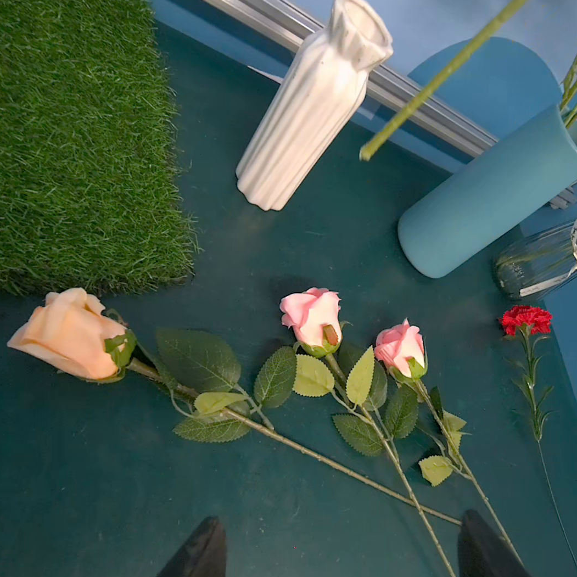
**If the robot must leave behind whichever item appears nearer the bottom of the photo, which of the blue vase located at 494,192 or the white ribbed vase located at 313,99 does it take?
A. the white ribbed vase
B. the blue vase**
A. the white ribbed vase

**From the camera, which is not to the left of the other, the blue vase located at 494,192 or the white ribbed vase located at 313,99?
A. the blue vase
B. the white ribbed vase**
A. the blue vase

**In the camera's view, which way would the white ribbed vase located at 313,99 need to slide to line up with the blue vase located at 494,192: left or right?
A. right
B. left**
A. right

